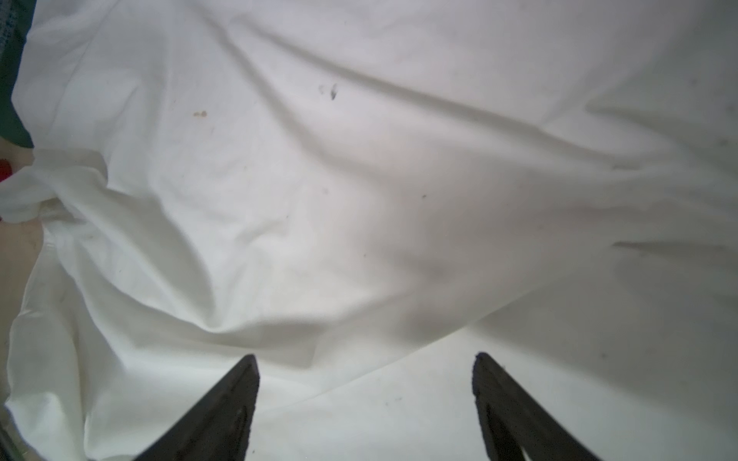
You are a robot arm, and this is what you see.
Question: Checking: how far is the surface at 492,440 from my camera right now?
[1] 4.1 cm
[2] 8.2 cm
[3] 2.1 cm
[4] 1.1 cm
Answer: 2

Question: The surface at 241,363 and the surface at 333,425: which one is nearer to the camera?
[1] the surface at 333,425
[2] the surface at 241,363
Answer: 2

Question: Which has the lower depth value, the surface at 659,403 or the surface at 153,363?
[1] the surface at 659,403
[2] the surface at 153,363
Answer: 1

